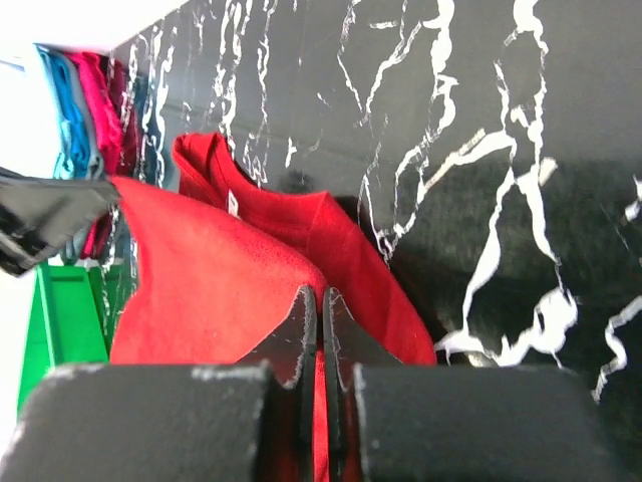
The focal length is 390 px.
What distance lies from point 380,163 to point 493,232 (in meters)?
0.06

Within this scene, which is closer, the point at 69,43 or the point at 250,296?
the point at 250,296

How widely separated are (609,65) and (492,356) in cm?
10.0

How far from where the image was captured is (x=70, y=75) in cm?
52.1

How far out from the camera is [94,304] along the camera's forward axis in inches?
21.33

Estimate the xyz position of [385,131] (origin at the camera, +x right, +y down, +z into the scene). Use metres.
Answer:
(0.028, -0.052, 0.178)

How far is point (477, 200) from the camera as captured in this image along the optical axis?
145 millimetres

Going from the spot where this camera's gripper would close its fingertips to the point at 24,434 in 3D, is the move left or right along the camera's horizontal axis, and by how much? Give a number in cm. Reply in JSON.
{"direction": "left", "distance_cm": 2.2}

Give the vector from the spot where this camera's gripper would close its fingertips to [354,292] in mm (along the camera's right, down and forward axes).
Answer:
(14, 1, 18)

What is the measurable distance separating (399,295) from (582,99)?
9.3cm

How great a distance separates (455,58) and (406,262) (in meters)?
0.08

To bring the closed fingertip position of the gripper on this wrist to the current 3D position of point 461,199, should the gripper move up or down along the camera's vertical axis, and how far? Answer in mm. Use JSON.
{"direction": "up", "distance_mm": 37}

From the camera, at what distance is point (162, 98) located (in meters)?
0.38

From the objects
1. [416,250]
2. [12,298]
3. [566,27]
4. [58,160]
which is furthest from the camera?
[12,298]

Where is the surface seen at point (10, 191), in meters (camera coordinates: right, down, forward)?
(-0.232, -0.040, 0.286)

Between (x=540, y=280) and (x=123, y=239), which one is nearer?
(x=540, y=280)

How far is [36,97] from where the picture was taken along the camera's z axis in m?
0.51

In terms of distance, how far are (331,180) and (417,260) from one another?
0.218 feet

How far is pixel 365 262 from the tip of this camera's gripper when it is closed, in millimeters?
33

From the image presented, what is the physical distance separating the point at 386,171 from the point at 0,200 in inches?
11.35

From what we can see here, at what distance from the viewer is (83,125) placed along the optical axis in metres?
0.47

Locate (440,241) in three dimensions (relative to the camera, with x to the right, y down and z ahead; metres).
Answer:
(0.046, -0.002, 0.156)

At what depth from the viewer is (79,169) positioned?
0.45 metres

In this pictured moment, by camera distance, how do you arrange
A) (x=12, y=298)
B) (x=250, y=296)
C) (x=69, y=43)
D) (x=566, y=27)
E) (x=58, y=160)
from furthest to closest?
(x=12, y=298) > (x=69, y=43) > (x=58, y=160) > (x=250, y=296) > (x=566, y=27)

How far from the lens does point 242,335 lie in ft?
0.70

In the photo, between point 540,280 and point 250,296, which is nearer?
point 540,280

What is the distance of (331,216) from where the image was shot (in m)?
0.19
